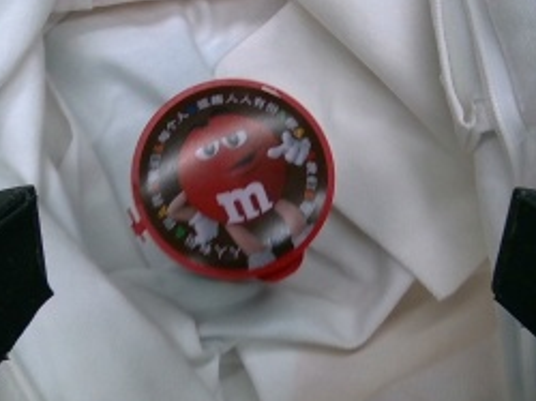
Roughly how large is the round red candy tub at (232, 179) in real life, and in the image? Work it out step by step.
Actual size: about 6.3 cm
Edges: (131, 175), (333, 184)
Size in pixels = sqrt((333 - 131)^2 + (184 - 175)^2) = 202 px
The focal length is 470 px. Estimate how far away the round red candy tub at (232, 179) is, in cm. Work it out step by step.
Depth = focal length * actual size / size in pixels = 470 * 6.3 / 202 = 14.7 cm
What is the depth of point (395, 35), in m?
0.199
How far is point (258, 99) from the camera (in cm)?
15.0
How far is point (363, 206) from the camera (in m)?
0.204
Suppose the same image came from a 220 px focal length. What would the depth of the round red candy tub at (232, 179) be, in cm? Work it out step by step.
Depth = focal length * actual size / size in pixels = 220 * 6.3 / 202 = 6.9 cm
